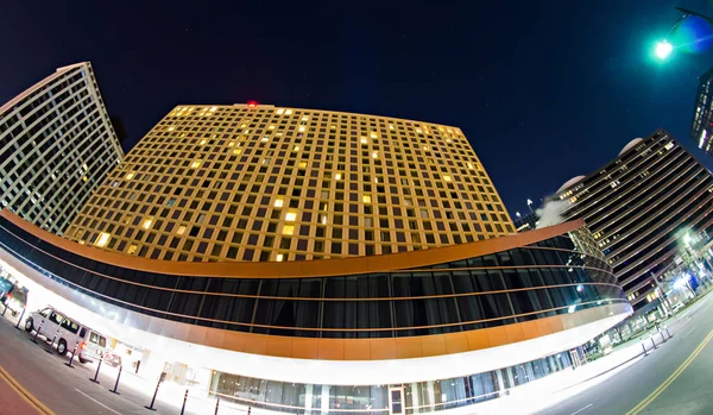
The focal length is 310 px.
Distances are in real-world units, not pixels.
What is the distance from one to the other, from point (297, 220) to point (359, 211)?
817cm

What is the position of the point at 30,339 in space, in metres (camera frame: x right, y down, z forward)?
(-18.41, 7.44, 17.41)

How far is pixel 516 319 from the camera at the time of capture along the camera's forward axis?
2150 cm

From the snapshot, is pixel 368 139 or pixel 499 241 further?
pixel 368 139

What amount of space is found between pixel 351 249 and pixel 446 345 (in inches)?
713

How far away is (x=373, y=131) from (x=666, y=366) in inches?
1994

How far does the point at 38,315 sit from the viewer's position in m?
18.7

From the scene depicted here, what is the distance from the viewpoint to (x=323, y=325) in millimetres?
20938

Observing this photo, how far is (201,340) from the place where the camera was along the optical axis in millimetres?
21625

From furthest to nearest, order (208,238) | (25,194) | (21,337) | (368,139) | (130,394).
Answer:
1. (25,194)
2. (368,139)
3. (208,238)
4. (21,337)
5. (130,394)

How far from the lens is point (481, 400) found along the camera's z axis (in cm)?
2509

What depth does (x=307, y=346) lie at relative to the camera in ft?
66.5

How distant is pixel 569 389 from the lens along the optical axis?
19656 mm

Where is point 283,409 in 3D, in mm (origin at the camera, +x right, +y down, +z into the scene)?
(-5690, 15728, 24016)

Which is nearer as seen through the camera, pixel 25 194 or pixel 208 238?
pixel 208 238

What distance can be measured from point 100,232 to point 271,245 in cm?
2449

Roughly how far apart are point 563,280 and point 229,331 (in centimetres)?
2577

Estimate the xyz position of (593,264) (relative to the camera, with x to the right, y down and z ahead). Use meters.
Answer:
(21.81, 5.25, 28.38)

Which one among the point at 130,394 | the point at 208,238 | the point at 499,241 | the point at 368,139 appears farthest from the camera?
the point at 368,139

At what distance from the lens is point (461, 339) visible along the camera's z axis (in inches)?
802

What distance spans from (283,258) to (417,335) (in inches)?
762

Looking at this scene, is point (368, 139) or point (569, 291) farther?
point (368, 139)

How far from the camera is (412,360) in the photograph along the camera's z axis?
2011 cm
